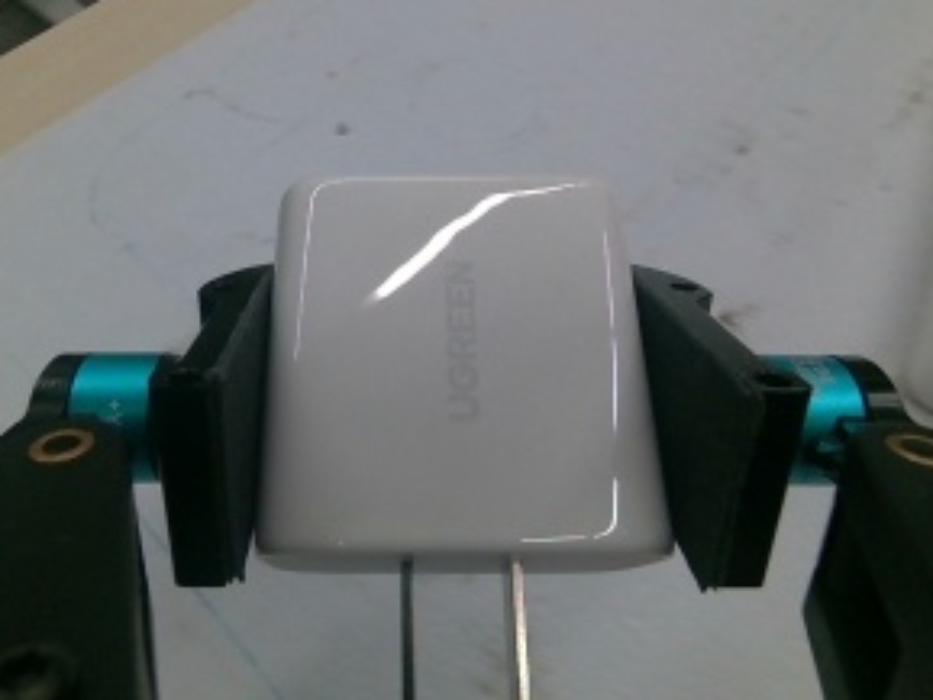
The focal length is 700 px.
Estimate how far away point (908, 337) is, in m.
0.214
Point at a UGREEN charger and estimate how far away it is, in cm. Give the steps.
Pixel: (463, 456)
Endpoints: (269, 374), (644, 374)
Span in pixels = 644 - 269 = 375 px
Actual span ≈ 4.9 cm
Distance = focal length * actual span / span in pixels = 700 * 4.9 / 375 = 9.1 cm
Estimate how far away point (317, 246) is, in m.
0.099
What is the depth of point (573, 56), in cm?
29.1
